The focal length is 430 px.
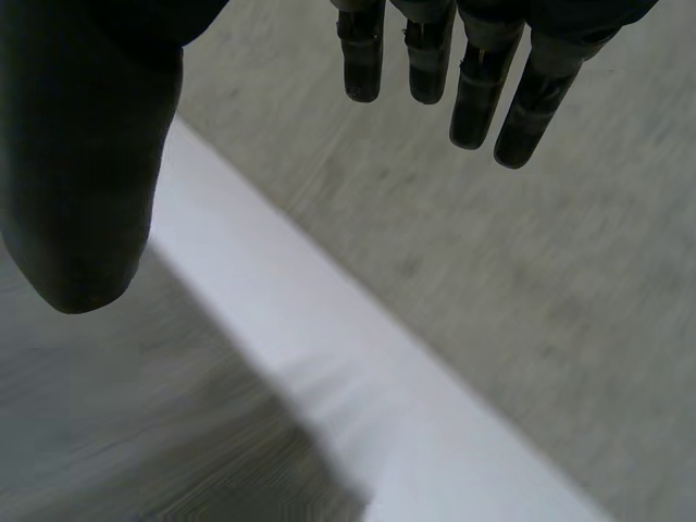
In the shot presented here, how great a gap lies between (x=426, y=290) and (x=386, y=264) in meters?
0.068

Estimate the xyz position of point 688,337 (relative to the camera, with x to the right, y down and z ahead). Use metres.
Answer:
(0.374, 0.087, 0.460)

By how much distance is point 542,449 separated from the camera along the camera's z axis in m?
0.526

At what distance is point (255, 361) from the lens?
0.404 metres

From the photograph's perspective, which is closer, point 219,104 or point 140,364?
point 140,364

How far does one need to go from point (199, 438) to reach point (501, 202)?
0.429m

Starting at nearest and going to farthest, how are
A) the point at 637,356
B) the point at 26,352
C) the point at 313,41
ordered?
the point at 26,352 → the point at 637,356 → the point at 313,41

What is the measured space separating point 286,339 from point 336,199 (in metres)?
0.264

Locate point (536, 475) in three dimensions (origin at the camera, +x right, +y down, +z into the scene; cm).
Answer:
(21.9, 24.8, 48.3)

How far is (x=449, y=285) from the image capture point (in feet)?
1.871

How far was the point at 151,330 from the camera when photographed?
372 millimetres

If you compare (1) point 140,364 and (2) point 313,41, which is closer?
(1) point 140,364

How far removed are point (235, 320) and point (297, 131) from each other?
35.3 centimetres

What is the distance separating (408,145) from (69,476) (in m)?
0.508

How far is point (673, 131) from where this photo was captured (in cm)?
46.0

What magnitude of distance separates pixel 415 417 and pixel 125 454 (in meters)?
0.278

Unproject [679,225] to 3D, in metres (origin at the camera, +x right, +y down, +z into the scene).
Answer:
(0.364, -0.035, 0.461)

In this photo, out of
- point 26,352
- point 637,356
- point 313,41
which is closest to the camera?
point 26,352

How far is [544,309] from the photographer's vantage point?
52.1 centimetres

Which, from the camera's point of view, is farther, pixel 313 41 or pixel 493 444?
pixel 313 41

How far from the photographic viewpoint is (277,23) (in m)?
0.676

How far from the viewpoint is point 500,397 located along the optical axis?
0.545 m

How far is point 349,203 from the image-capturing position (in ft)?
2.070
